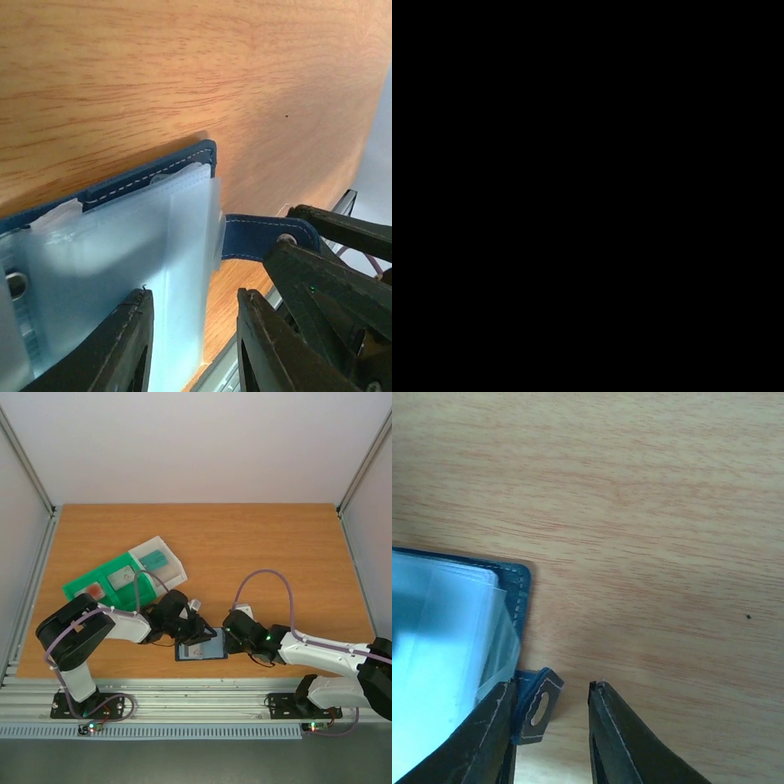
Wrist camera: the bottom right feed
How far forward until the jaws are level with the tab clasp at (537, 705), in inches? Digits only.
0.3

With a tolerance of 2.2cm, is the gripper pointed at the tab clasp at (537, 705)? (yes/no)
yes

